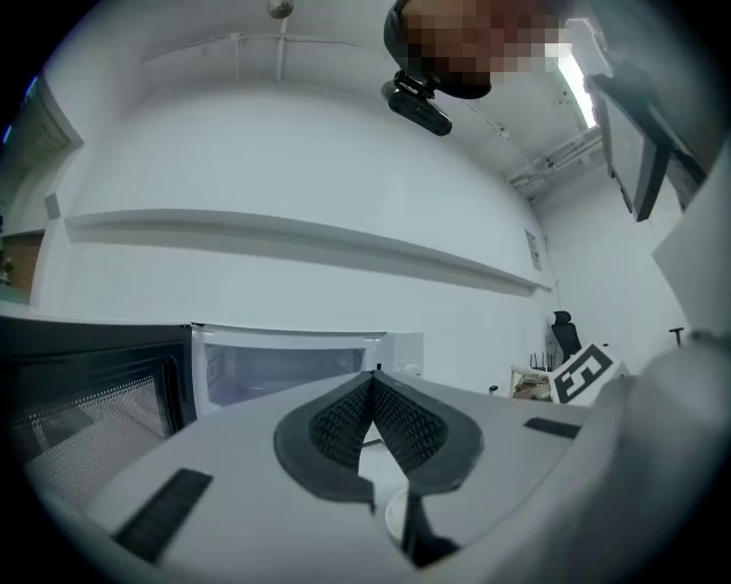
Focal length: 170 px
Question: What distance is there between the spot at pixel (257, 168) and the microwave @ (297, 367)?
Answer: 96.5 centimeters

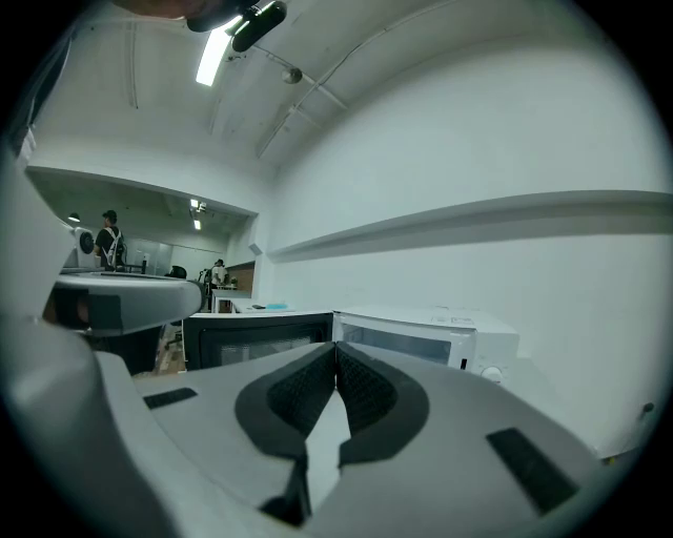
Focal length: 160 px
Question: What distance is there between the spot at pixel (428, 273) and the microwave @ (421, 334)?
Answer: 63.4 centimeters

